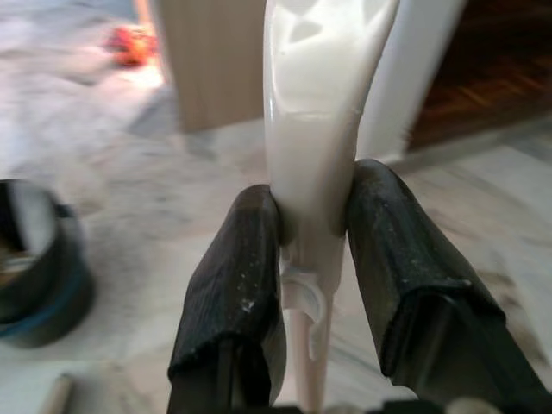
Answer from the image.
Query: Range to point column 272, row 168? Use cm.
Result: 8.1 cm
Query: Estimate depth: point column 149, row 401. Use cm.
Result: 76.8 cm
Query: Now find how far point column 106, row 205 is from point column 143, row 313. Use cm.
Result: 36.9 cm
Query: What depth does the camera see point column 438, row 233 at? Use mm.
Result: 72 mm
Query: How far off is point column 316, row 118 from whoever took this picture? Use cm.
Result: 7.2 cm
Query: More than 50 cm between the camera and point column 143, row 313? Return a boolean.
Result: True
